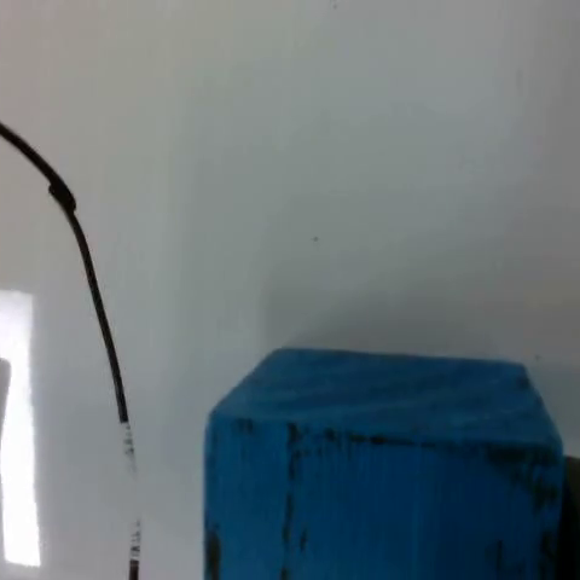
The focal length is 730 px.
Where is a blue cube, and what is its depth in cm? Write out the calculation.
Pixel: (383, 471)
Opposite edges: (204, 464), (563, 464)
Apparent span = 563 - 204 = 359 px
Actual span ≈ 5.4 cm
Distance = focal length * actual span / apparent span = 730 * 5.4 / 359 = 11.0 cm
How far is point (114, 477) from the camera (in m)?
0.170
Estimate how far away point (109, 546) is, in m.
0.173
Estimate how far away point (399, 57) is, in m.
0.146
